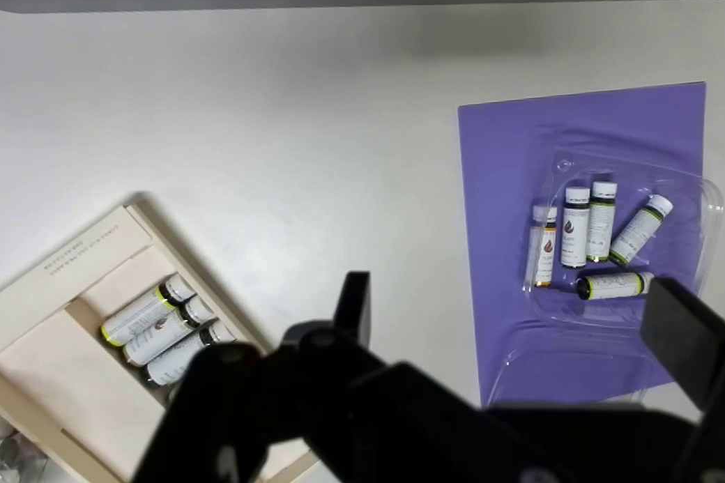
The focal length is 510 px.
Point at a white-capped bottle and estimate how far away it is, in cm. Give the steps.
Location: (165, 297)
Edge pixels: (104, 339), (186, 283)
Size in the image = sqrt((186 - 104)**2 + (339 - 283)**2) = 99 px
Actual size ~ 7.7 cm
Depth = focal length * actual size / size in the image = 510 * 7.7 / 99 = 39.7 cm
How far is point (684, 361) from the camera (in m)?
0.136
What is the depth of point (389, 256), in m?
0.476
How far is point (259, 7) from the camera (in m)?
0.405
